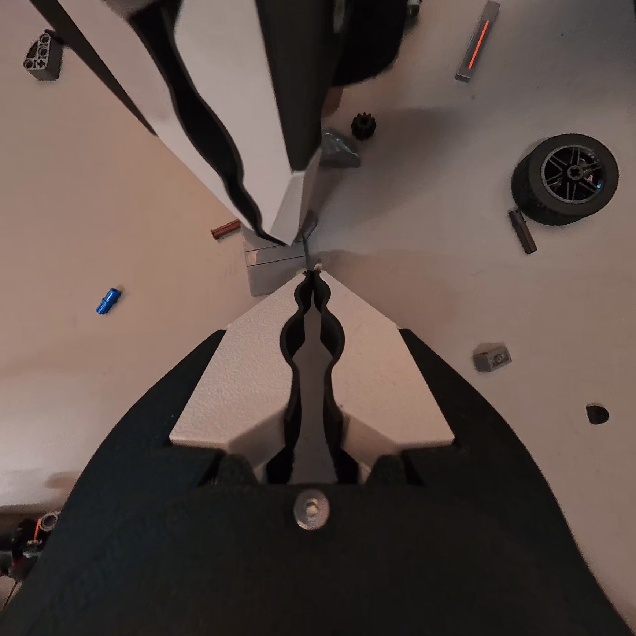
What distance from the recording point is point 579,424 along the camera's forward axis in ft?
0.496

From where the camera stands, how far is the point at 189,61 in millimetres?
66

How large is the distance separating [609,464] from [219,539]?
0.628 ft

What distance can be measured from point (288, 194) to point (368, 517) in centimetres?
8.8

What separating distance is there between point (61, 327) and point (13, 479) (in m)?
0.085

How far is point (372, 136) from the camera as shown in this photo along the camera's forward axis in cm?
16.2

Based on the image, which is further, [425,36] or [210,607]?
[425,36]

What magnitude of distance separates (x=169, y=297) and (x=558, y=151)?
0.214m

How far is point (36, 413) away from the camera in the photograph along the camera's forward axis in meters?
0.164

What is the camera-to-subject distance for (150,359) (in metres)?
0.162

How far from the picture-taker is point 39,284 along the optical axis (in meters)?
0.166

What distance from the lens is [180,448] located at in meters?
0.064

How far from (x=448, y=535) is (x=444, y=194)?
0.519ft

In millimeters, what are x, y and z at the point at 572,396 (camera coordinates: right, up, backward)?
(127, -38, -152)

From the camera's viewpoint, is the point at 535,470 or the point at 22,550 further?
the point at 22,550

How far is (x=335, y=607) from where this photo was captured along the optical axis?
0.136ft

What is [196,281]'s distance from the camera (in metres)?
0.163

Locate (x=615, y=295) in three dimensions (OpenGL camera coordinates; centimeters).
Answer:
(15.2, 1.2, -15.3)

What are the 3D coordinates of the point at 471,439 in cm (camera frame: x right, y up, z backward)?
(3.3, -2.6, -6.6)

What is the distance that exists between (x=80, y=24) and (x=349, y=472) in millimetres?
191

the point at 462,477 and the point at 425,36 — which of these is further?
the point at 425,36
